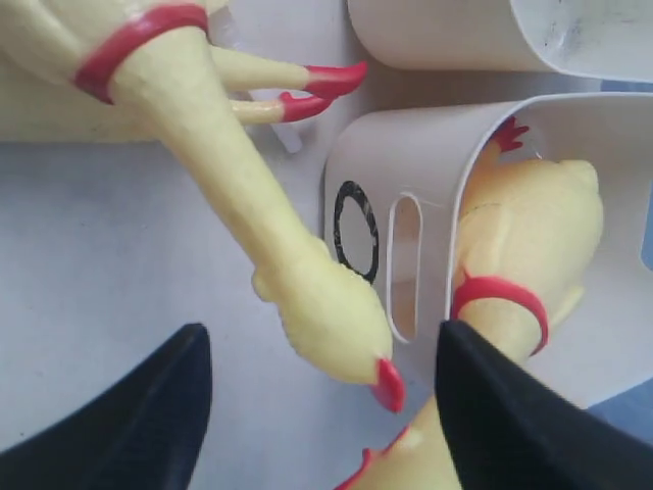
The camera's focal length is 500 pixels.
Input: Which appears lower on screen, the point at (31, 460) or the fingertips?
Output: the point at (31, 460)
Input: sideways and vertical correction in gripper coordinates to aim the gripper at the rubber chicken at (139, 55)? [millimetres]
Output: left 56 / up 66
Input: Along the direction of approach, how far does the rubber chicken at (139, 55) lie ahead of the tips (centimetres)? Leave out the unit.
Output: 6.5
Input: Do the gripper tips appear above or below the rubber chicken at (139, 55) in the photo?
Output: below
